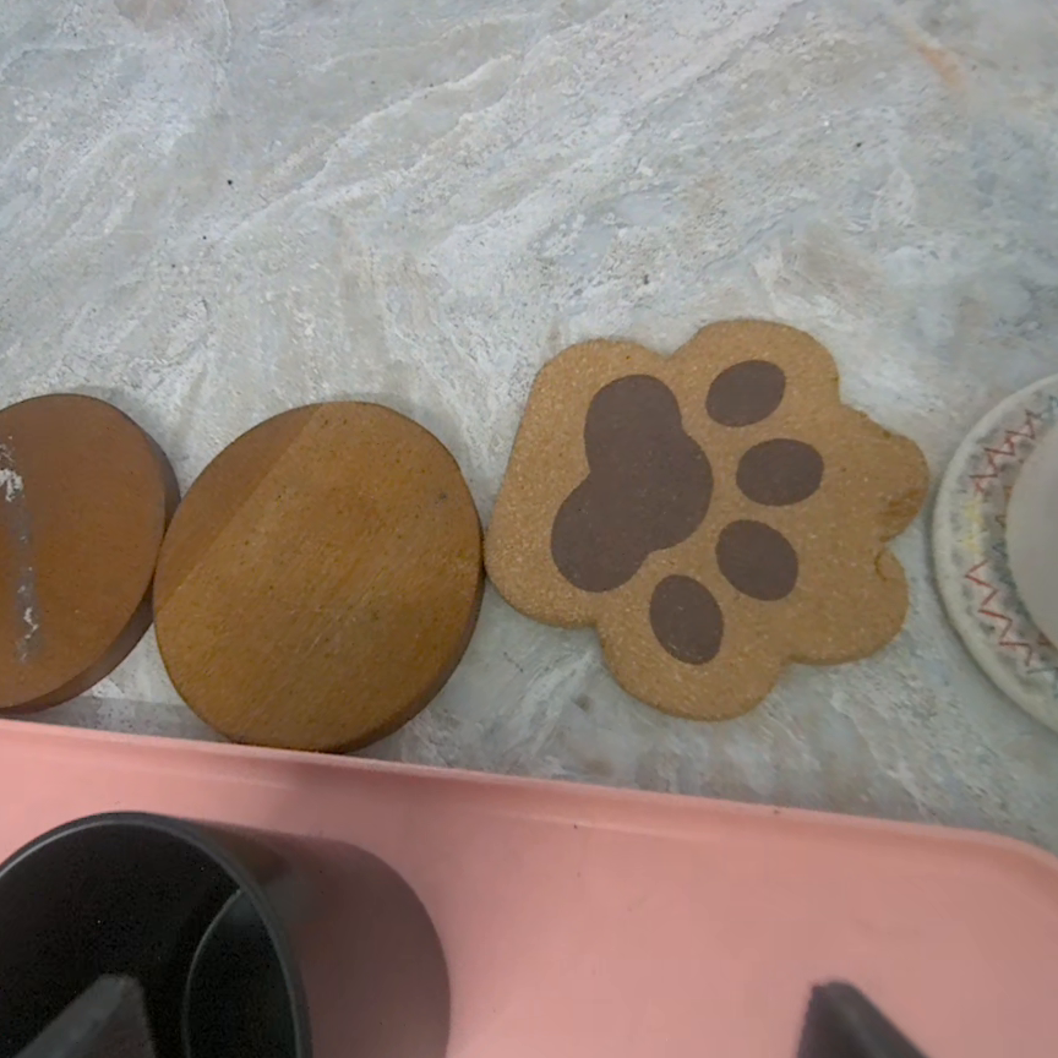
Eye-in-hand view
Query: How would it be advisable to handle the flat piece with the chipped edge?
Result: Grip it gently, avoiding the damaged edge.
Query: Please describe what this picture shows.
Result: The picture shows two round brown wooden discs, a tan paw-shaped piece with dark paw-print markings, and part of a pale round item with coloured zigzag lines, lined up on a grey marbled surface behind a pink tray holding a dark, open cylindrical container.
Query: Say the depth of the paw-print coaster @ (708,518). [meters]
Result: It's roughly 0.241 m from the lens.
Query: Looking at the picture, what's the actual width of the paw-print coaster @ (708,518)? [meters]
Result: Looks like 0.116 m.
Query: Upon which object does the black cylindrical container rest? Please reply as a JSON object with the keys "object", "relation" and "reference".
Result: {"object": "black cylindrical container", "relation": "on", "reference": "pink tray"}
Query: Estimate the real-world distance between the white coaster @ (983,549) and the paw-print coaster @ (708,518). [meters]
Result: That's roughly 0.072 m.
